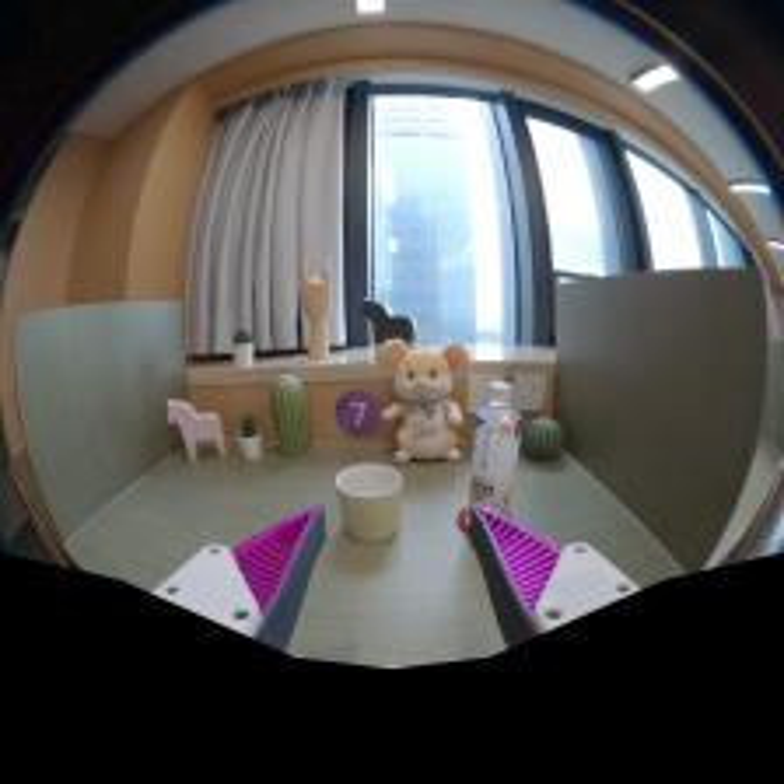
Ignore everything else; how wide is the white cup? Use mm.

74 mm.

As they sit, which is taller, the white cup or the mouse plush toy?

The mouse plush toy.

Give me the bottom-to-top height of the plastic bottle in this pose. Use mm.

205 mm.

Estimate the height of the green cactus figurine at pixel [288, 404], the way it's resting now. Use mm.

178 mm.

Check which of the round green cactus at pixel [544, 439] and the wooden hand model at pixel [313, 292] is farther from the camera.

The wooden hand model.

